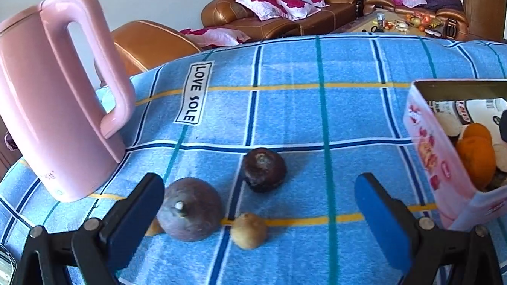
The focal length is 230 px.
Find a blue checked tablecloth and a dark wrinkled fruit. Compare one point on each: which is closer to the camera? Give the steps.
Blue checked tablecloth: at (303, 108), depth ≈ 25.0 cm
Dark wrinkled fruit: at (264, 170), depth ≈ 18.1 cm
Depths: 18.1 < 25.0
Answer: dark wrinkled fruit
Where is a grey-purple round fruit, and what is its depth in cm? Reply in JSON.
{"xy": [190, 213], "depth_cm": 13.2}
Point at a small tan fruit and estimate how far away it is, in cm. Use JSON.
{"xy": [249, 230], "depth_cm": 13.7}
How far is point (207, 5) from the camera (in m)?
2.283
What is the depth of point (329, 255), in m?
0.127
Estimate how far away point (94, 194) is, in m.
0.202
